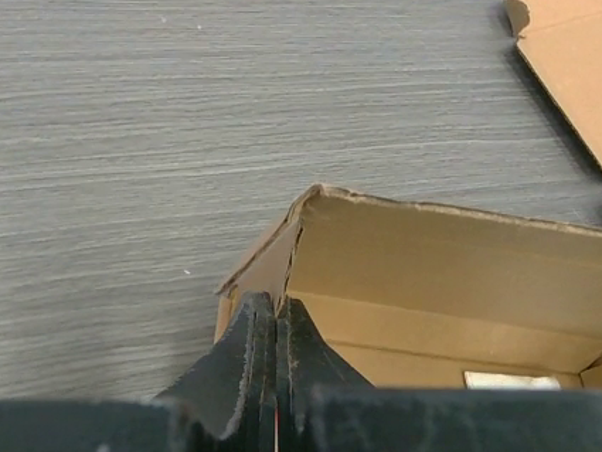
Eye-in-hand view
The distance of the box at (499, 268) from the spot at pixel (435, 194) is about 15.2 cm.
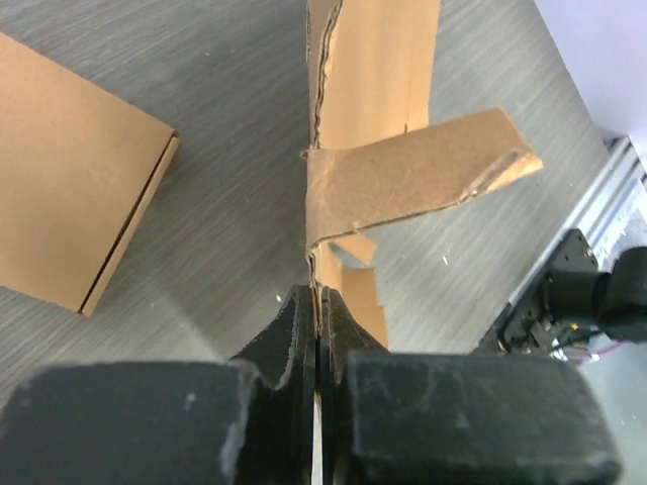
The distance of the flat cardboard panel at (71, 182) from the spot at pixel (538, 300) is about 47.2 cm.
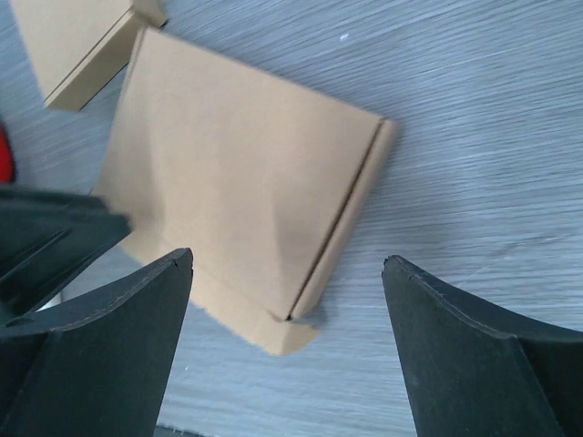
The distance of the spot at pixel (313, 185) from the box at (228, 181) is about 5.9 cm.
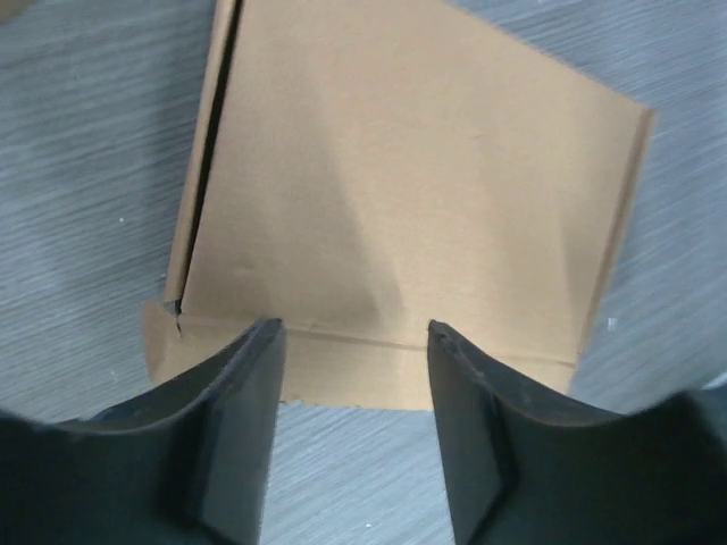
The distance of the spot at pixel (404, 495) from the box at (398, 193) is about 17.2 cm.
